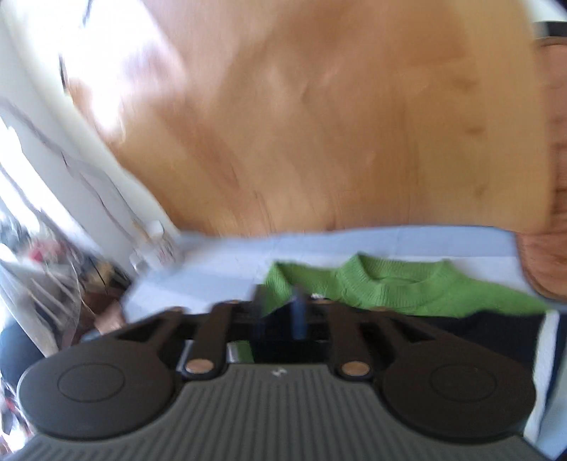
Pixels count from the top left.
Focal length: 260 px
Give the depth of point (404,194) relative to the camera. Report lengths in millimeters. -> 308 mm or so.
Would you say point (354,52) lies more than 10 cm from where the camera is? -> Yes.
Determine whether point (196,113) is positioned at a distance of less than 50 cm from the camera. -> Yes.
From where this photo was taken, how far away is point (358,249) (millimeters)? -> About 353 mm from the camera.
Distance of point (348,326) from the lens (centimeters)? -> 7.6 cm or so.
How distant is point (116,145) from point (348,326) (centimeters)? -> Around 59.8 cm, point to point.
